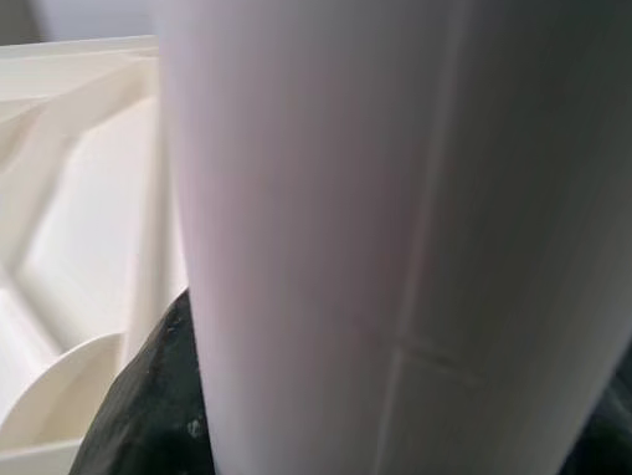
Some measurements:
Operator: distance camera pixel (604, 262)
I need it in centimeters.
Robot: About 5.4 cm.
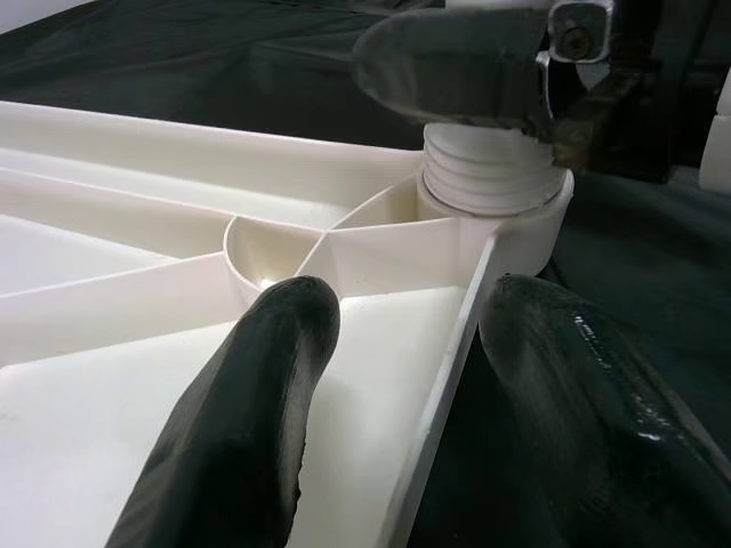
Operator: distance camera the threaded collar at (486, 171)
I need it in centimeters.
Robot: About 13.5 cm.
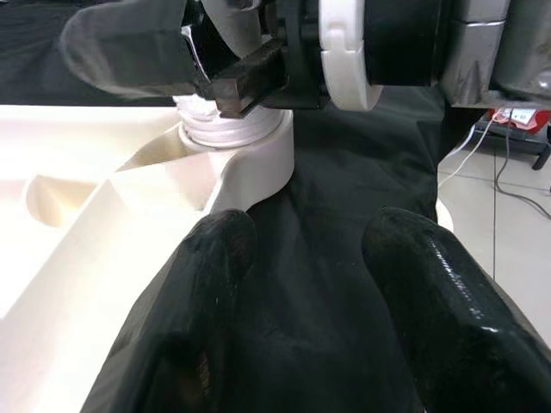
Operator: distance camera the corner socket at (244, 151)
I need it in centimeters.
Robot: About 14.1 cm.
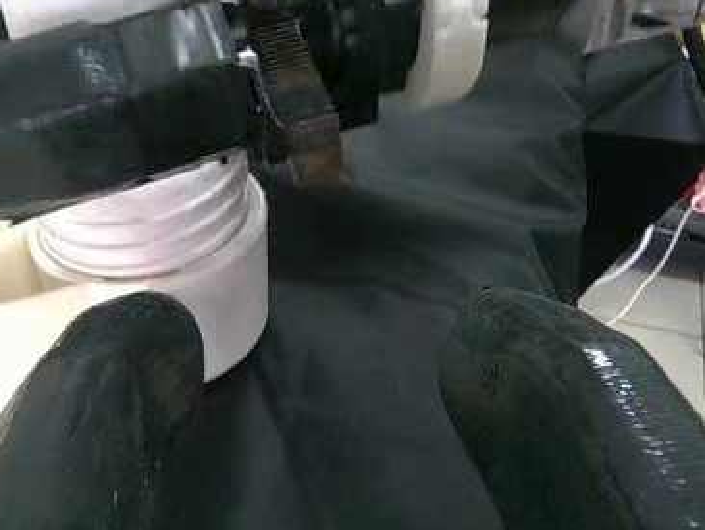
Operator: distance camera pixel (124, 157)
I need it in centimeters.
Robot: About 10.7 cm.
